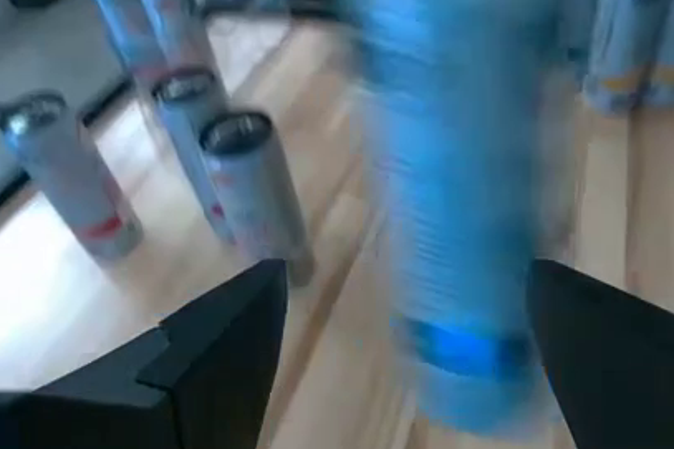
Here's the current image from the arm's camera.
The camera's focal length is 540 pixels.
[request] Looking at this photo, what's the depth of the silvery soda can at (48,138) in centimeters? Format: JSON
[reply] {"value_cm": 42.1}
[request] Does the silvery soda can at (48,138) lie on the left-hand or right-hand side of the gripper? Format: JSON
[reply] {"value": "left"}
